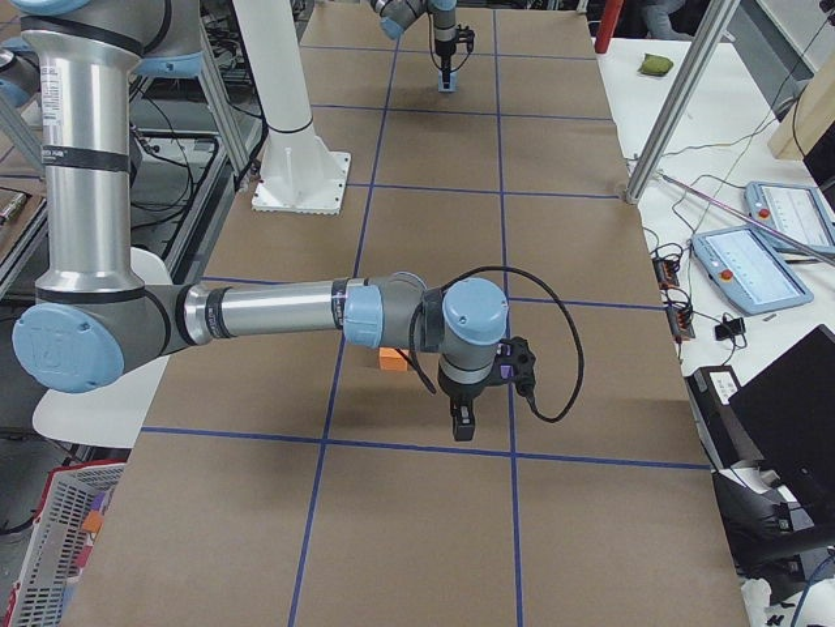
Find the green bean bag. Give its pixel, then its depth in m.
(654, 64), 2.016 m
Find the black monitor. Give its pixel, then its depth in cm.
(775, 514), 98.5 cm
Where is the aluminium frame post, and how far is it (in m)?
(714, 21), 1.016 m
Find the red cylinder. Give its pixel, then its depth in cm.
(608, 20), 202.1 cm
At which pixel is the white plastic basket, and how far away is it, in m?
(58, 537), 1.565 m
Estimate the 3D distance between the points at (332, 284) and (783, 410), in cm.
84.1
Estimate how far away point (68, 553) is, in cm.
157.8
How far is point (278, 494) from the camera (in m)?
0.957
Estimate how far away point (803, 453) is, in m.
0.860
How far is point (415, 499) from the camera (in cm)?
95.3
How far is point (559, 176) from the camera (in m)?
1.505
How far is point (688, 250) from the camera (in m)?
1.459
